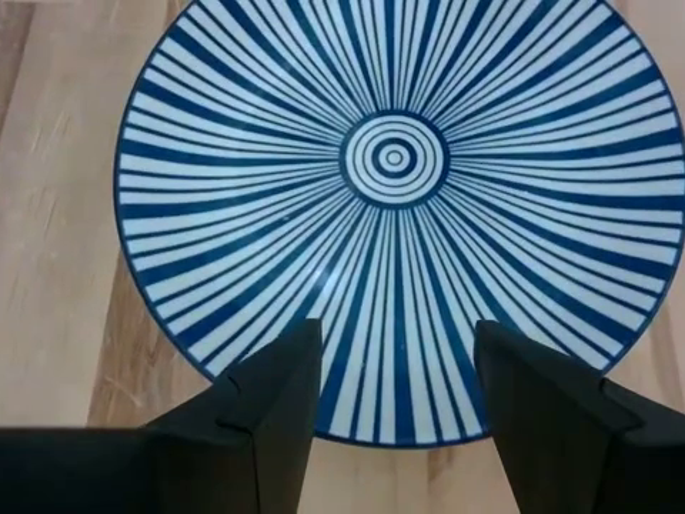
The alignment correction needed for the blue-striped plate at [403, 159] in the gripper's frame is 1cm to the right and 3cm up.
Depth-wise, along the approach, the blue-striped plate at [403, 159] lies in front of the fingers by 10cm.
